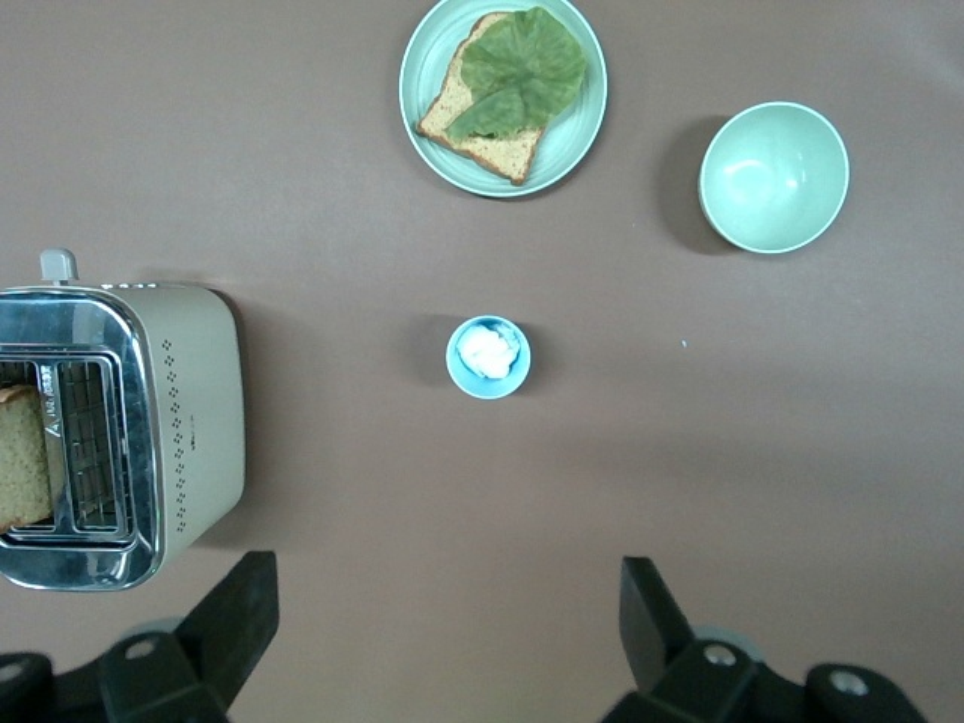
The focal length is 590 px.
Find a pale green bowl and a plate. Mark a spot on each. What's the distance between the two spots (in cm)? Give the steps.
Pale green bowl: at (774, 173), depth ≈ 56.8 cm
Plate: at (443, 29), depth ≈ 56.2 cm
Offset across the image ≈ 35.2 cm
Depth offset = 56.8 - 56.2 = 0.6 cm
Distance = √(offset across the image² + depth offset²) = √(35.2² + 0.6²) = 35.2 cm
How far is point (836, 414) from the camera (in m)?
0.615
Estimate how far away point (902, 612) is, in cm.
64.5
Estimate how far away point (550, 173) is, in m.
0.576
